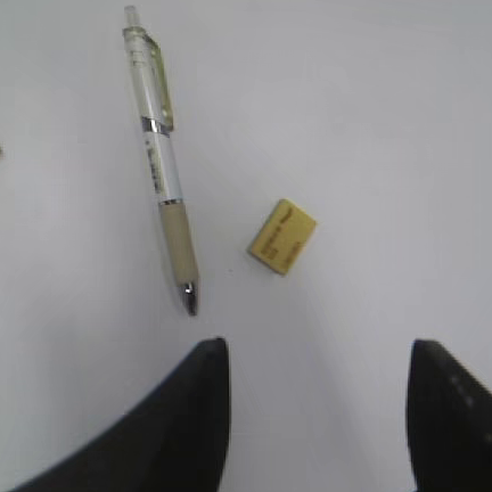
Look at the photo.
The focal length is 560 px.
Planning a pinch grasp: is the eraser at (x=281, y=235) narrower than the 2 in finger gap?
Yes
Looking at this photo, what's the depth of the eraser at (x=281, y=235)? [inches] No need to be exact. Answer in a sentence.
Relative to the camera, the eraser at (x=281, y=235) sits at a depth of 11 in.
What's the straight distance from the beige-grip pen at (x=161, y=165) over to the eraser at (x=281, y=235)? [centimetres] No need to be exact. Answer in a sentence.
The direct distance between the beige-grip pen at (x=161, y=165) and the eraser at (x=281, y=235) works out to 6 cm.
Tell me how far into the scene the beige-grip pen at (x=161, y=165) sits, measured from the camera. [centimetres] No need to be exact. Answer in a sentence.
In camera coordinates, the beige-grip pen at (x=161, y=165) has a depth of 26 cm.
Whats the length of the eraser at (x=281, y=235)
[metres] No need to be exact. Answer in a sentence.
From one end to the other, the eraser at (x=281, y=235) is roughly 0.03 m.
